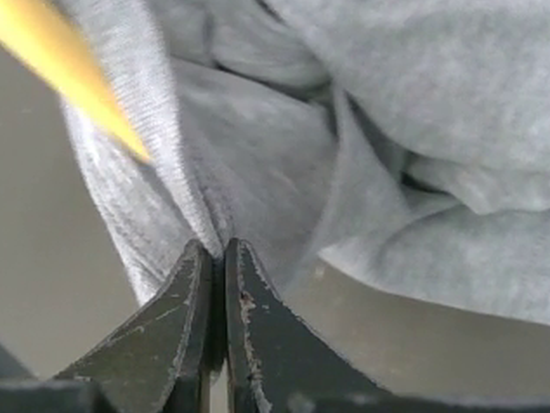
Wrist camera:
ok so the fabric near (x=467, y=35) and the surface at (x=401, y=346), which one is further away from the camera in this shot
the surface at (x=401, y=346)
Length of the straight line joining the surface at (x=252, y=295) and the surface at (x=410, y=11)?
roughly 14.0 cm
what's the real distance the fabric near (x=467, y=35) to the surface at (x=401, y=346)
roughly 12.7 cm
